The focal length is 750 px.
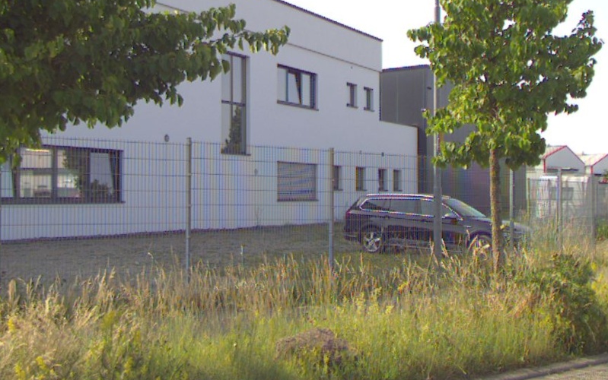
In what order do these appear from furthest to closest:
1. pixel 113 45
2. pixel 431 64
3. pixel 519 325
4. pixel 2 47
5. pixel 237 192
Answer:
pixel 237 192 > pixel 431 64 > pixel 519 325 > pixel 113 45 > pixel 2 47

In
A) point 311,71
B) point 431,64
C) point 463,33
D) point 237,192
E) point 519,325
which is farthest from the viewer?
point 311,71

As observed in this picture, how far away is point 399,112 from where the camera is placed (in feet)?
143

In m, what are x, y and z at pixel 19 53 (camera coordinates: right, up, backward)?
(-1.64, 0.75, -4.16)

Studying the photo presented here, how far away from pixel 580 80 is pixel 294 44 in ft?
79.6

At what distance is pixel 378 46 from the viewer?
128 feet

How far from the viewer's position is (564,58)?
8283 millimetres

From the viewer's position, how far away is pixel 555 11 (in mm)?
7947

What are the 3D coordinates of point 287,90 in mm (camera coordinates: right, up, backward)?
(-887, 4737, -37083)

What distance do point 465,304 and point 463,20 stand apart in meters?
3.08

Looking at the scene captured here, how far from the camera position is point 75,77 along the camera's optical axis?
5182 millimetres

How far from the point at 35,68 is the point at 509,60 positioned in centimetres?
504

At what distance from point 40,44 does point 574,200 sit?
15.9 meters

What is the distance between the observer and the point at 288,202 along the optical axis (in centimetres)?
3166

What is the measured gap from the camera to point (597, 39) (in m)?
8.28

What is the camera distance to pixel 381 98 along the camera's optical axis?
4415cm

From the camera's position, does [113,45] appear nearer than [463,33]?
Yes

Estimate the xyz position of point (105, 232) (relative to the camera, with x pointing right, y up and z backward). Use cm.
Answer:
(-575, -119, -2117)

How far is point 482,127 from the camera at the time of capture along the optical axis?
7961mm

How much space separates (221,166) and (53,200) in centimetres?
800

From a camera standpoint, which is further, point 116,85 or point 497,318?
point 497,318

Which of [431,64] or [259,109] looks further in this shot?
[259,109]

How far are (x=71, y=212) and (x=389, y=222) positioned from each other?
12.1 metres
